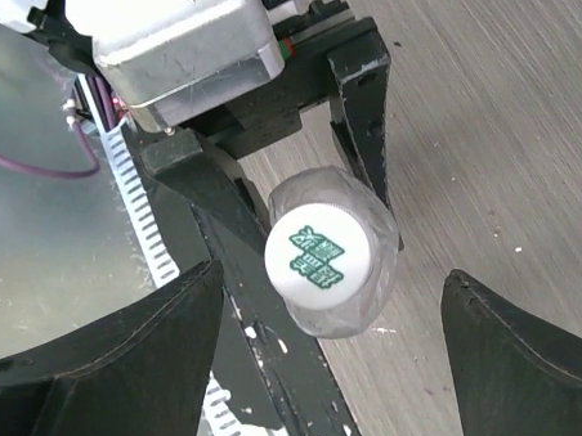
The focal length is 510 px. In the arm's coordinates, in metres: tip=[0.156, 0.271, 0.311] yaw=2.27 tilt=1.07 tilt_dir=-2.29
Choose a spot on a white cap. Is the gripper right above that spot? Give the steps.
White cap: pixel (318, 250)
Going straight down, the gripper lands at: (329, 275)
Error right in the image ~ 0.001 m
Error up in the image ~ 0.006 m
Image right, in the arm's axes = (cos(yaw), sin(yaw)) = (cos(2.27), sin(2.27)) = (-0.644, 0.765)
Image up, in the arm's axes = (-sin(yaw), cos(yaw)) = (-0.765, -0.644)
Move = error right * image right + error up * image up = 0.001 * (-0.644, 0.765) + 0.006 * (-0.765, -0.644) = (-0.005, -0.003) m
Goal = tip + move = (0.156, 0.271) + (-0.005, -0.003) = (0.151, 0.268) m
Length of the move = sqrt((-0.005)**2 + (-0.003)**2) = 0.006 m
Lined up (within 0.02 m)? 0.006 < 0.02, so yes
